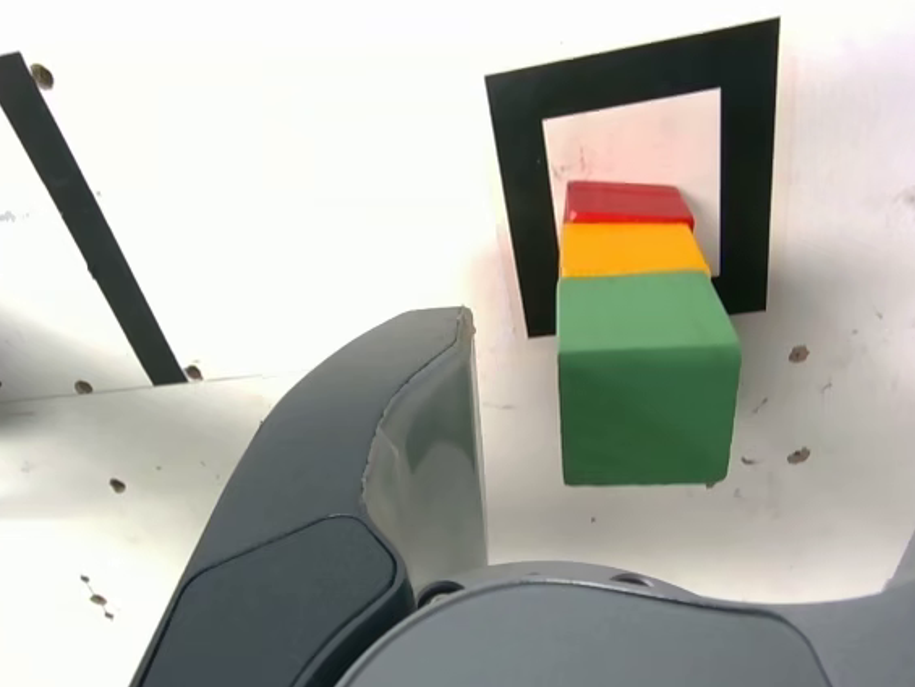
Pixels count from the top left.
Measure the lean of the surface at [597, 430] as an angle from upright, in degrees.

87

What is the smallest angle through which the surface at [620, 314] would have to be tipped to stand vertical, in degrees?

2

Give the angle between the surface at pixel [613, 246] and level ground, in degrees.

89

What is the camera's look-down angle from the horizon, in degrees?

59

